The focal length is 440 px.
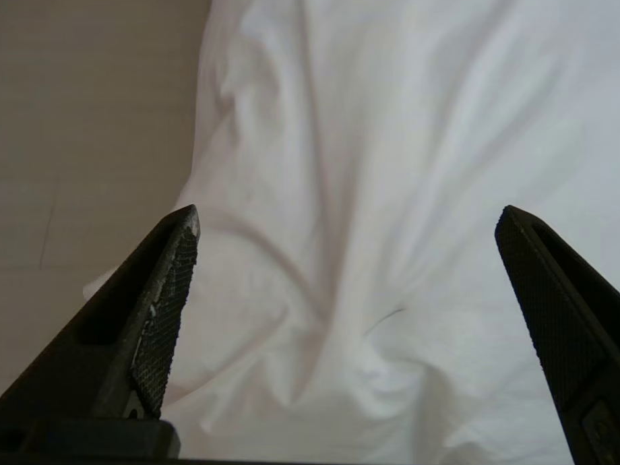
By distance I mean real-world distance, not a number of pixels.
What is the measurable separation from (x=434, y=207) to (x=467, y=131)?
0.173ft

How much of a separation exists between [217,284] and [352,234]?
91 mm

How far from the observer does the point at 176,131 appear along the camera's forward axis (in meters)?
0.979

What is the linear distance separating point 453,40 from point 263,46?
136 mm

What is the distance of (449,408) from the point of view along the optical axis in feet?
0.945

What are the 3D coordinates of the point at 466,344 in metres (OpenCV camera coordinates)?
(0.097, 0.070, 0.272)

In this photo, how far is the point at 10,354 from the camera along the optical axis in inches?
29.06

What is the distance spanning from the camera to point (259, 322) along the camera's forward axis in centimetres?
26.2

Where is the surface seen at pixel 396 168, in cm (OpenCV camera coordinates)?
(5.2, -3.8, 26.3)

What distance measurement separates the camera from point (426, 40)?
29.0 centimetres

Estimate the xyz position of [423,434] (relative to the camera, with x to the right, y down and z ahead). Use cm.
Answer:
(8.0, 14.2, 30.8)

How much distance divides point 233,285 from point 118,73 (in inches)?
37.25

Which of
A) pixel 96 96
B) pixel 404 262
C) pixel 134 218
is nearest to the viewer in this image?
pixel 404 262

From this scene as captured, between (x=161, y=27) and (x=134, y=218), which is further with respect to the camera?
(x=161, y=27)

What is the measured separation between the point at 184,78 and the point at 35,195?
421 mm

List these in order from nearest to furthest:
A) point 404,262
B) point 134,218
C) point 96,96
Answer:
1. point 404,262
2. point 134,218
3. point 96,96

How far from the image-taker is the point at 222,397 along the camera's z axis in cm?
27.6

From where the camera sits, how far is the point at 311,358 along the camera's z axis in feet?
0.863

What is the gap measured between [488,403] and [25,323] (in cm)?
77.7

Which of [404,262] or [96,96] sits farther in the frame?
[96,96]

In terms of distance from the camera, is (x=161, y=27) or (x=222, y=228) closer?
(x=222, y=228)

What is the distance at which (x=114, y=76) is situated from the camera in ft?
3.361

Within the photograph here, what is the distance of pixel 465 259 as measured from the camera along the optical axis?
0.869 feet
